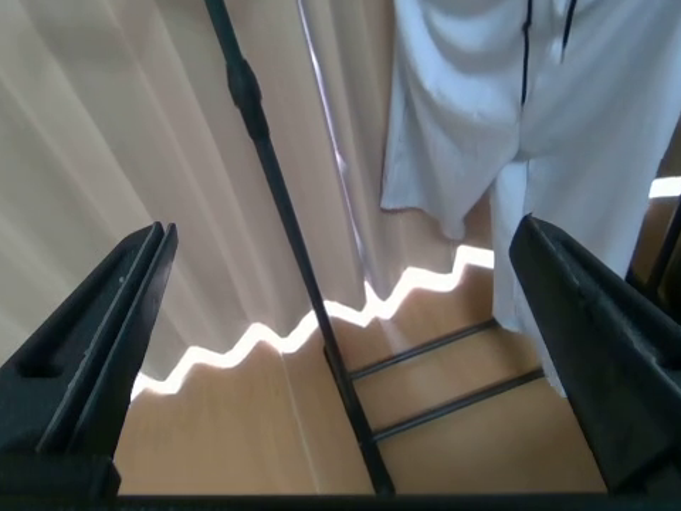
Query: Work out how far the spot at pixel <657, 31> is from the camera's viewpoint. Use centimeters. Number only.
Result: 36.8
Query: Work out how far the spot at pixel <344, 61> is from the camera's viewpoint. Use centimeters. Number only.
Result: 71.1
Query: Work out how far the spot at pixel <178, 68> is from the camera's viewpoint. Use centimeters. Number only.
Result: 62.6
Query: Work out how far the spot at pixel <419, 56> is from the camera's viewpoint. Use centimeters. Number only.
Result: 67.2
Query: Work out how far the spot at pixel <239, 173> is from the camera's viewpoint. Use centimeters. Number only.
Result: 77.1
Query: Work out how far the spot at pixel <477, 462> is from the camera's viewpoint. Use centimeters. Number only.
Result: 91.5
